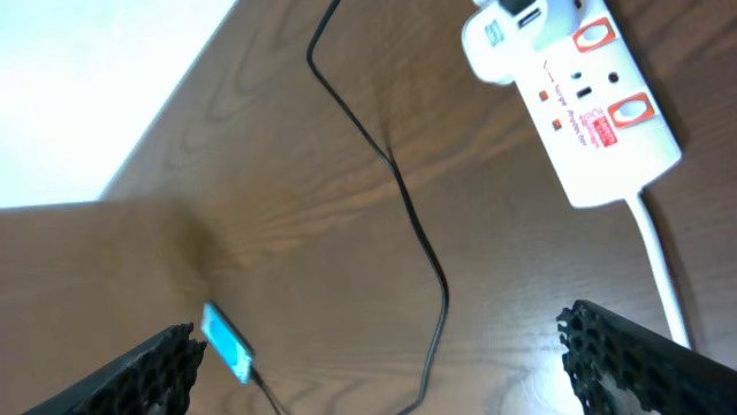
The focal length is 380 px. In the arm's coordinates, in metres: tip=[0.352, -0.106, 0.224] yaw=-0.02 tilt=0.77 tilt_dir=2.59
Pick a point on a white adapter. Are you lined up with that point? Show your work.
White adapter: at (546, 45)
Going straight down, the gripper lands at: (572, 236)
Offset right in the picture ≈ -0.007 m
Offset up in the picture ≈ 0.123 m
Picture right, in the arm's axes = (cos(yaw), sin(yaw)) = (cos(-0.02), sin(-0.02)) = (1.000, -0.020)
Picture up, in the arm's axes = (-sin(yaw), cos(yaw)) = (0.020, 1.000)
Move = offset right · picture right + offset up · picture up = -0.007 · (1.000, -0.020) + 0.123 · (0.020, 1.000) = (-0.005, 0.123) m
Target = tip + move = (0.352, -0.106) + (-0.005, 0.123) = (0.347, 0.017) m
Length of the move = √((-0.005)² + 0.123²) = 0.123 m
Lined up (within 0.02 m)? 0.123 ≥ 0.02, so no
